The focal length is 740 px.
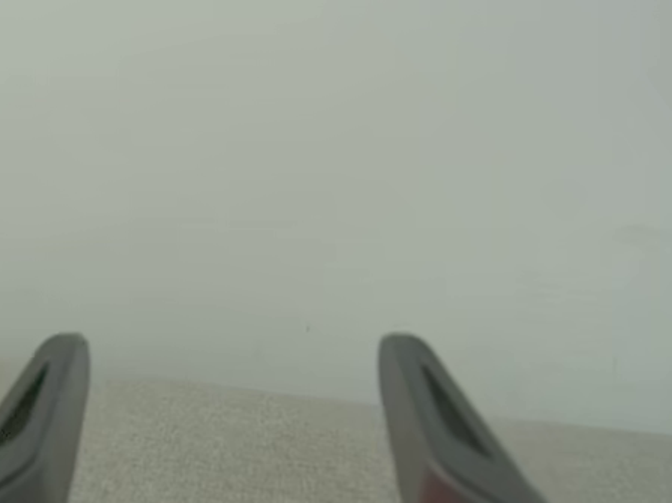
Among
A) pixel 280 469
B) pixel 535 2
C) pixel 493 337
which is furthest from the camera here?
pixel 493 337

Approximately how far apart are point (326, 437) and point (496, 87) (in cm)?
28.5

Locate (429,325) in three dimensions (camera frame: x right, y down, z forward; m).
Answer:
(0.072, 0.059, 0.595)

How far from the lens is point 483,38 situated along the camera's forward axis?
1.748 ft

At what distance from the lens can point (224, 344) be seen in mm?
605

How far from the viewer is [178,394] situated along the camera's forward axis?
42.6 centimetres

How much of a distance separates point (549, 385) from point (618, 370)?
5.3 centimetres

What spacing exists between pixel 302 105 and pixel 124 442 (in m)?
0.290

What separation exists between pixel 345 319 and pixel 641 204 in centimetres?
22.9

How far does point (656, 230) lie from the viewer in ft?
1.874

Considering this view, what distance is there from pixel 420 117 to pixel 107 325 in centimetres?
30.1

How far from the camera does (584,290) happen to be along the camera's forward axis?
586mm

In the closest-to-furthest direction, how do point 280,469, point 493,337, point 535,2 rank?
point 280,469 < point 535,2 < point 493,337

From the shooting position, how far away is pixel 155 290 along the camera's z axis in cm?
59.2

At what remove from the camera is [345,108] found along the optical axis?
0.546 metres

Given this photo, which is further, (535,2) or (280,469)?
(535,2)

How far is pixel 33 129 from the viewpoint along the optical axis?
553mm

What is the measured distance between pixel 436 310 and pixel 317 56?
214 mm

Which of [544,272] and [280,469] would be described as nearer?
[280,469]

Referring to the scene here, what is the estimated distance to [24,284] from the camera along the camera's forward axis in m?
0.592

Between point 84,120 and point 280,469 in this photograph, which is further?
point 84,120

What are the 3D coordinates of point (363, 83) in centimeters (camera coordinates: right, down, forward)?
(1.7, -11.9, 54.2)

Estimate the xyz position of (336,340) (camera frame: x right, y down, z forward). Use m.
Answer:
(-0.001, 0.072, 0.602)
